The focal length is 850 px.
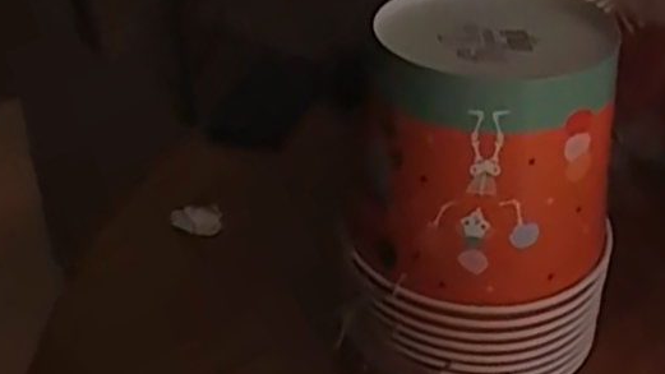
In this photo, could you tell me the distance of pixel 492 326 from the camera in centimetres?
48.9

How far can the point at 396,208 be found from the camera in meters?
0.47

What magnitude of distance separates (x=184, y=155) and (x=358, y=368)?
1.198 feet

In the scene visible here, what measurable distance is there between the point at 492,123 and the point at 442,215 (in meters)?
0.06

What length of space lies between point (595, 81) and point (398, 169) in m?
0.11

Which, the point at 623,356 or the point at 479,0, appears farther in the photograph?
the point at 623,356

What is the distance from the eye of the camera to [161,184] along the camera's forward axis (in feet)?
2.66

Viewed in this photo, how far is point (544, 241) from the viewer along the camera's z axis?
0.47m

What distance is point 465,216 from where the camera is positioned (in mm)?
451

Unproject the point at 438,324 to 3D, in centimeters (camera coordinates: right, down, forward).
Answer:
(6.0, 7.9, 49.1)

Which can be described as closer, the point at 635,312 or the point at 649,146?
the point at 635,312

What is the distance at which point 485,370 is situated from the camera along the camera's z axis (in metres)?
0.50

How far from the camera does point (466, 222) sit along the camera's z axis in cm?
45.2

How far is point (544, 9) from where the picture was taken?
18.89 inches

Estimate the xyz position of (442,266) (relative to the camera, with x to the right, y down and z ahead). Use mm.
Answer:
(60, 43, 471)

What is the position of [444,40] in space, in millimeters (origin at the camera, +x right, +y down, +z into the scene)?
(62, -82, 479)

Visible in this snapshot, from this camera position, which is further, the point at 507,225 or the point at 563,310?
the point at 563,310

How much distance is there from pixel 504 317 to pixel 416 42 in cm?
16.1

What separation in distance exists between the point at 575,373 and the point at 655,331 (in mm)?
82

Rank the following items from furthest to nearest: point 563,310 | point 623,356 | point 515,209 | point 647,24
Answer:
point 647,24 → point 623,356 → point 563,310 → point 515,209

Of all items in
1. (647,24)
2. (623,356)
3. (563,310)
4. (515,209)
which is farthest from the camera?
(647,24)

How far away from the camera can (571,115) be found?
1.421 feet

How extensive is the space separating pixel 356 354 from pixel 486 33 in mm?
208
